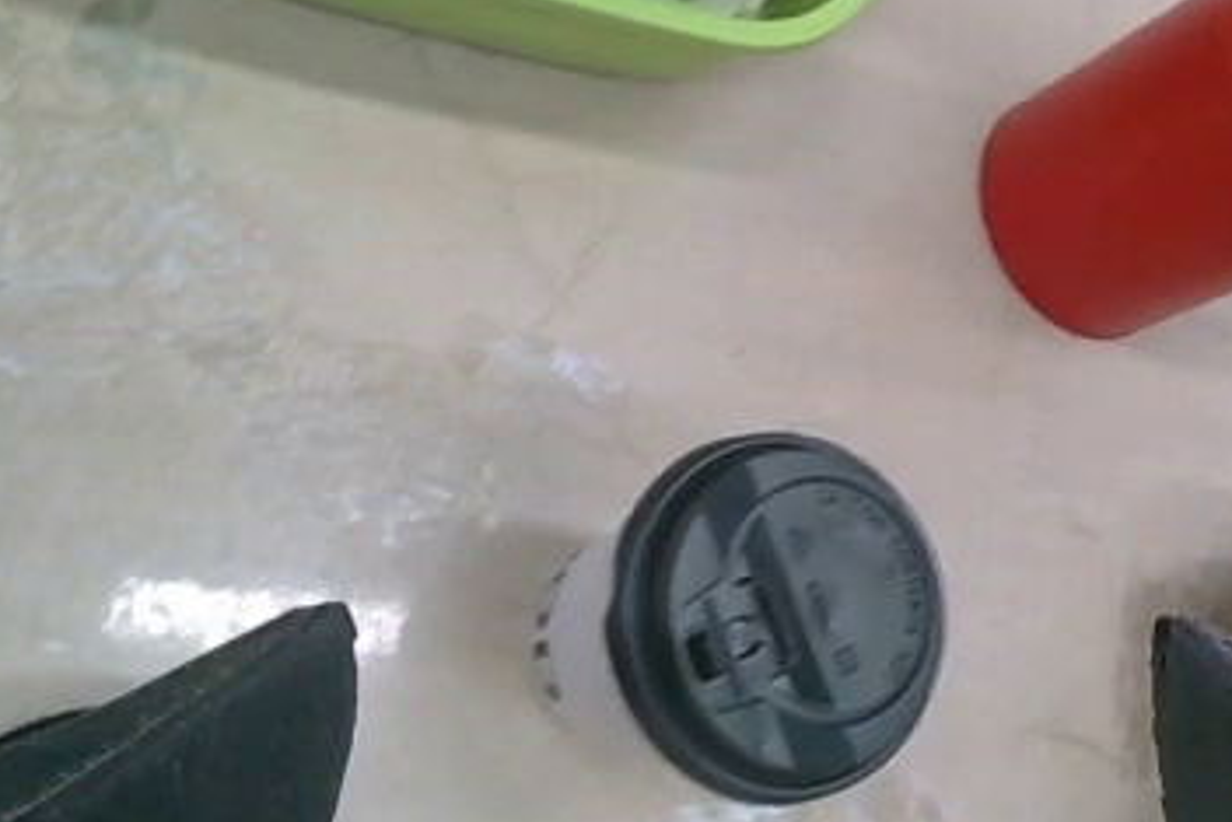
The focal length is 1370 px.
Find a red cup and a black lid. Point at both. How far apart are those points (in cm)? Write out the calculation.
Red cup: at (1163, 180), depth ≈ 46.3 cm
Black lid: at (775, 620), depth ≈ 32.2 cm
Offset across the image ≈ 18.1 cm
Depth offset = 46.3 - 32.2 = 14.1 cm
Distance = √(offset across the image² + depth offset²) = √(18.1² + 14.1²) = 22.9 cm
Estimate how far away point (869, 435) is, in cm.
49.1
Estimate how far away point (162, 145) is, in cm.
38.9
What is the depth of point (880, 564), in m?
0.340
